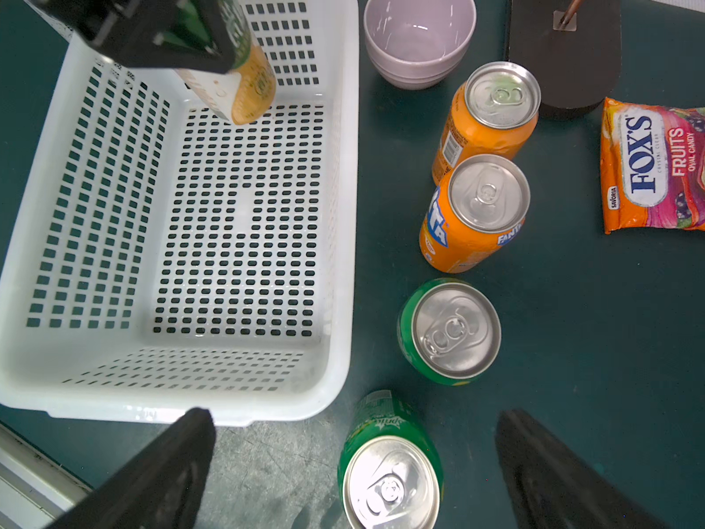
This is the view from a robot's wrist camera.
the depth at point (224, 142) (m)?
0.359
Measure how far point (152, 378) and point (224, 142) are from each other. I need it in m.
0.258
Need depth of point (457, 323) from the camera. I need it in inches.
7.7
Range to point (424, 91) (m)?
0.366
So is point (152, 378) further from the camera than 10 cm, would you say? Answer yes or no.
Yes
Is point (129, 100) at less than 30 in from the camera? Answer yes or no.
Yes
